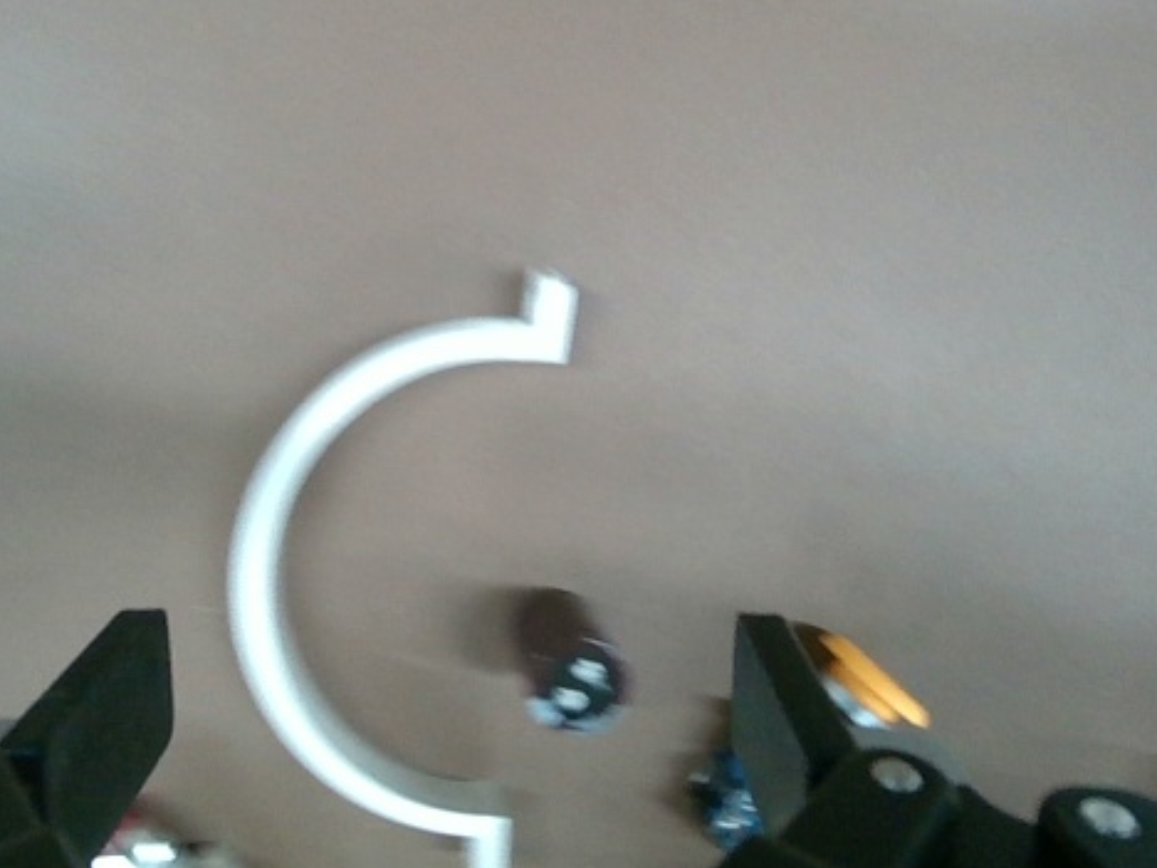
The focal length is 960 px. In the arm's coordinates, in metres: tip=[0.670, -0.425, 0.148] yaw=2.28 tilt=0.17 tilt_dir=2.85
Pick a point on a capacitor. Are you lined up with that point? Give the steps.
Capacitor: at (572, 668)
Spot straight below the gripper: (414, 494)
Error right in the image ≈ 0.044 m
Error up in the image ≈ -0.046 m
Image right, in the arm's axes = (cos(yaw), sin(yaw)) = (cos(2.28), sin(2.28)) = (-0.651, 0.759)
Image up, in the arm's axes = (-sin(yaw), cos(yaw)) = (-0.759, -0.651)
Move = error right * image right + error up * image up = 0.044 * (-0.651, 0.759) + (-0.046) * (-0.759, -0.651) = (0.006, 0.063) m
Target = tip + move = (0.670, -0.425) + (0.006, 0.063) = (0.676, -0.362) m
Length of the move = sqrt(0.006^2 + 0.063^2) = 0.063 m
Lined up (within 0.02 m)? 0.063 >= 0.02, so no
